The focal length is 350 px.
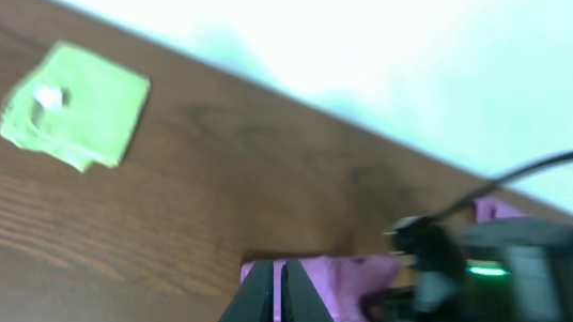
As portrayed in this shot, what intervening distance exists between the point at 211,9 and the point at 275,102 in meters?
0.181

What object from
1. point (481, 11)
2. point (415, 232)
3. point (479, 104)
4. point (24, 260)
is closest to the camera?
point (415, 232)

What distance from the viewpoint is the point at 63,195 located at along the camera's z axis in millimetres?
413

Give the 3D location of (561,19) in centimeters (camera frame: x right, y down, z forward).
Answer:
(36.0, -18.5, 45.9)

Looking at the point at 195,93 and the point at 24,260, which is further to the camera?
the point at 195,93

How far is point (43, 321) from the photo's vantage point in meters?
0.361

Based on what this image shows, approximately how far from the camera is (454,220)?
26.47 inches

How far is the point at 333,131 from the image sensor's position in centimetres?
63.1

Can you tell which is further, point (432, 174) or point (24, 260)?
point (432, 174)

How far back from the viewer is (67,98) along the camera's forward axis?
16.67 inches

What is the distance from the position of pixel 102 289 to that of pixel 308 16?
0.445m

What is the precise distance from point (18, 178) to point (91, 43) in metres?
0.221

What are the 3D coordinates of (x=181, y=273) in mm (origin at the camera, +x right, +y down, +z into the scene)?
(-134, 142, 437)

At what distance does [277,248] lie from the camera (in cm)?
50.3

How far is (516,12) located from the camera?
0.456 m

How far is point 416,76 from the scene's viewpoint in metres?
0.560

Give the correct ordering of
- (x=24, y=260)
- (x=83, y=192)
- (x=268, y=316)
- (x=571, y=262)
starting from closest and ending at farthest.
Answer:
(x=268, y=316) → (x=571, y=262) → (x=24, y=260) → (x=83, y=192)

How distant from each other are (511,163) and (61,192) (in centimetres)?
78.7

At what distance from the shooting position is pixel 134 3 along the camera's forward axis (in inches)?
20.08

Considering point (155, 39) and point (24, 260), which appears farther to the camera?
point (155, 39)

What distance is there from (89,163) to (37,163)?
57 mm

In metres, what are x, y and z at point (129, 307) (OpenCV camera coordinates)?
(-0.183, 0.171, 0.399)

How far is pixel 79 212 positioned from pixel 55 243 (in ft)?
0.140
